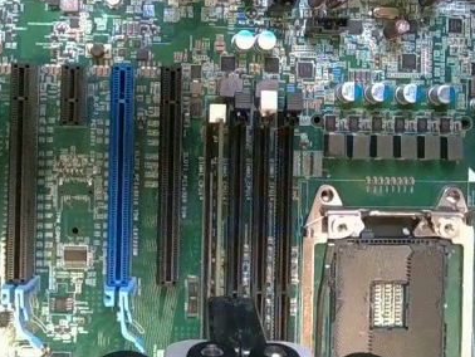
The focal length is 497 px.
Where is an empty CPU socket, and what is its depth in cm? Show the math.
Location: (395, 298)
Edge pixels: (330, 303), (443, 303)
Apparent size = 443 - 330 = 113 px
True size: about 5.0 cm
Distance = focal length * true size / apparent size = 497 * 5.0 / 113 = 22.0 cm
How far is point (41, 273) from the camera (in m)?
0.21
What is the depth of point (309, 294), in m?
0.21
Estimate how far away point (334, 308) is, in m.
0.21
